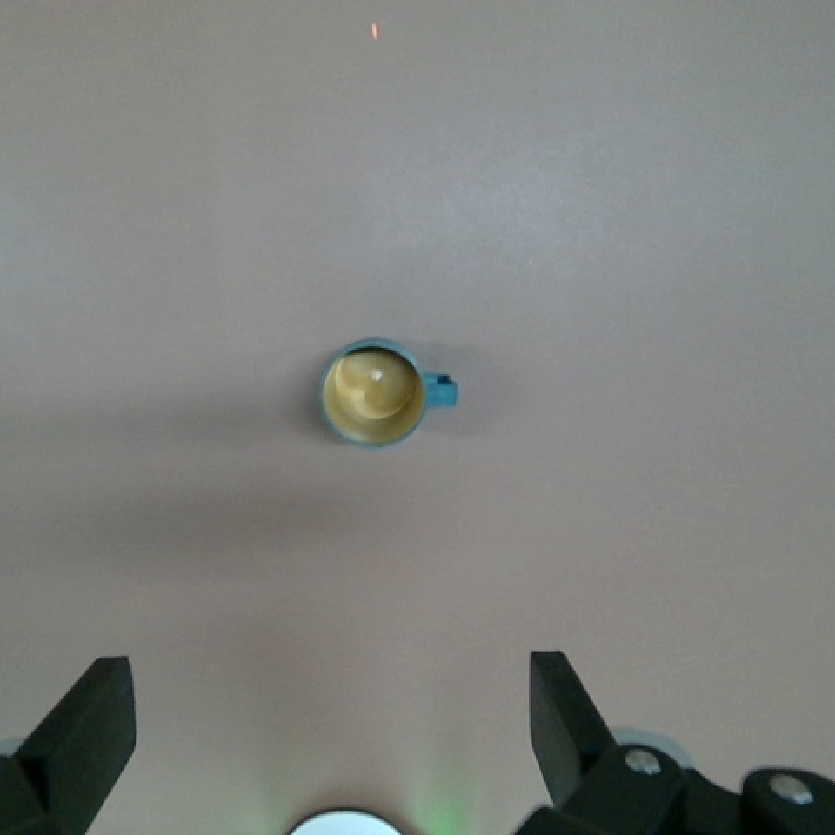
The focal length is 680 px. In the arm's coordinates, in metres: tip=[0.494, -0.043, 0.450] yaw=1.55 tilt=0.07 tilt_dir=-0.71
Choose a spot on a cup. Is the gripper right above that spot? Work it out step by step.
Cup: at (376, 395)
Spot straight below the gripper: (383, 401)
Error right in the image ≈ -0.006 m
Error up in the image ≈ 0.005 m
Image right, in the arm's axes = (cos(yaw), sin(yaw)) = (cos(1.55), sin(1.55)) = (0.021, 1.000)
Image up, in the arm's axes = (-sin(yaw), cos(yaw)) = (-1.000, 0.021)
Move = error right · image right + error up · image up = -0.006 · (0.021, 1.000) + 0.005 · (-1.000, 0.021) = (-0.005, -0.006) m
New position = tip + move = (0.494, -0.043) + (-0.005, -0.006) = (0.489, -0.049) m
Distance to move = √((-0.005)² + (-0.006)²) = 0.008 m
Lined up (within 0.02 m)? 0.008 < 0.02, so yes
